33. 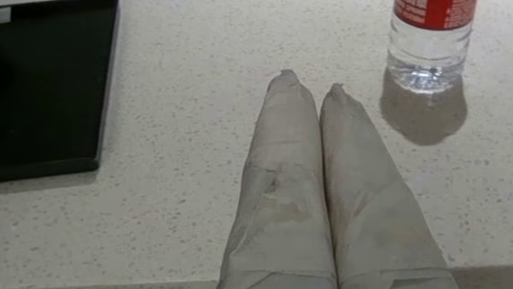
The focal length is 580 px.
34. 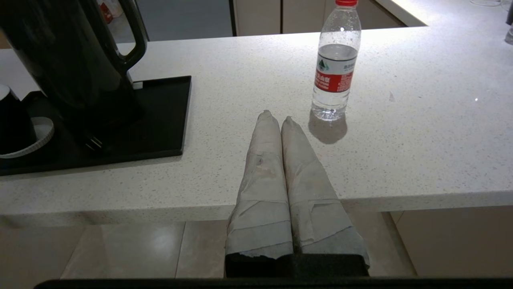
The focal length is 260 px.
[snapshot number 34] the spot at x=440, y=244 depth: 84.9 cm
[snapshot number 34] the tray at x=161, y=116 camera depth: 49.2 cm
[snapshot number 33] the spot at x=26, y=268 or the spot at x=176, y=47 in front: the spot at x=26, y=268
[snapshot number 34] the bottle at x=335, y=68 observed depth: 39.6 cm
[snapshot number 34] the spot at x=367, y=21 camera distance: 123.0 cm
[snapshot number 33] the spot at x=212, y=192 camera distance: 39.9 cm
